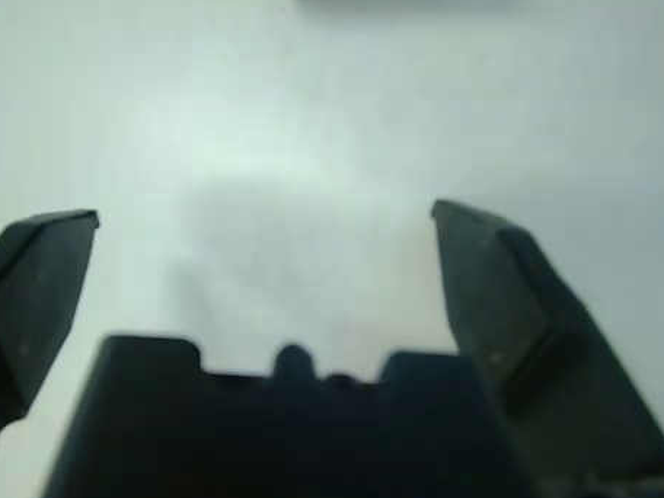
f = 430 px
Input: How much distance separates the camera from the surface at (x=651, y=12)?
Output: 12 cm
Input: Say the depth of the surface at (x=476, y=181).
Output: 13 cm
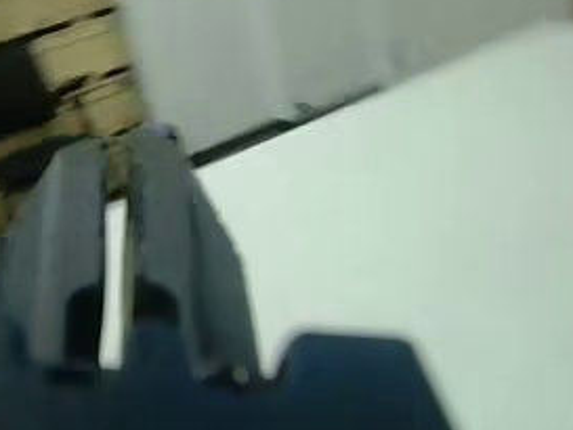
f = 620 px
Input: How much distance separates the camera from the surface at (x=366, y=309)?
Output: 42 cm
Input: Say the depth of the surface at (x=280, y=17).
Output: 285 cm
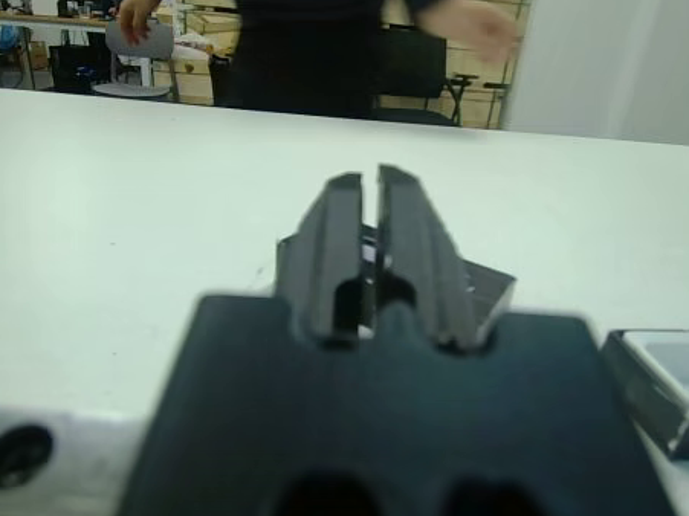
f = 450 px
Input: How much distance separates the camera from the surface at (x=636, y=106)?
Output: 237 cm
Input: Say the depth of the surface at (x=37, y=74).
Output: 364 cm
